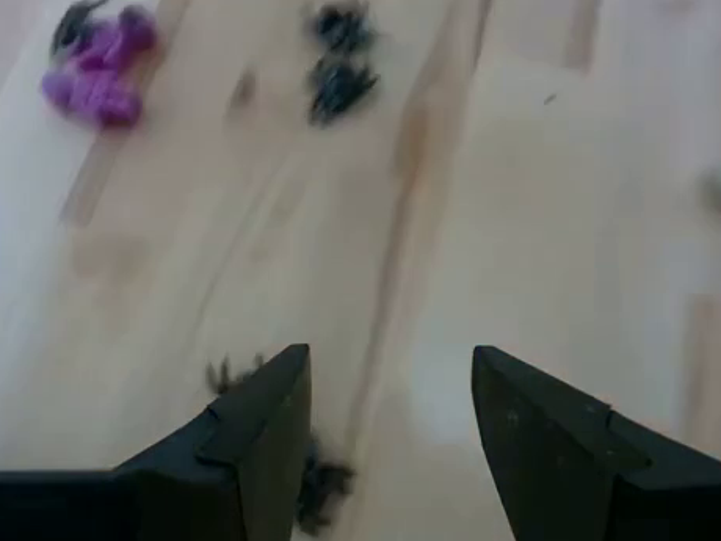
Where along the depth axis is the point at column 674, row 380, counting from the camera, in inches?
6.5 in

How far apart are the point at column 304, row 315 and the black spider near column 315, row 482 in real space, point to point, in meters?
0.052 m

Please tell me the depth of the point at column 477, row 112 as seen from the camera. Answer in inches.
7.6 in

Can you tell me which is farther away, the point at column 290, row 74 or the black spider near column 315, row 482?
the point at column 290, row 74

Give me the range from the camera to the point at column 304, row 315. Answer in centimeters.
16.7 cm

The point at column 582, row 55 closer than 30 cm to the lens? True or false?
true

